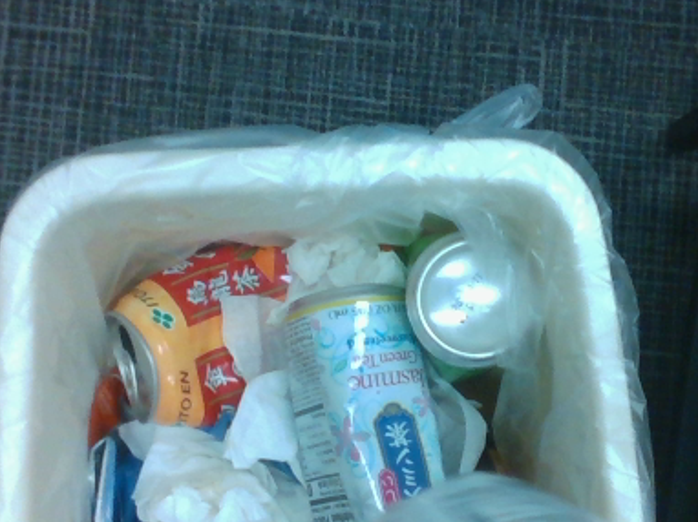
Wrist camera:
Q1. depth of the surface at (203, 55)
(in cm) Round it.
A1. 81 centimetres

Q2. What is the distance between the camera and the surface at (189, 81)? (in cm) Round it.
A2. 80 centimetres

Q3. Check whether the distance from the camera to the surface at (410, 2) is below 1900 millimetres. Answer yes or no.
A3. Yes

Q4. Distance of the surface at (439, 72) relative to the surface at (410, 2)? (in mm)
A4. 54 millimetres

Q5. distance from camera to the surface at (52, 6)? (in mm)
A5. 803 millimetres

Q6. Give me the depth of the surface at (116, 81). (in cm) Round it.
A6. 80 centimetres

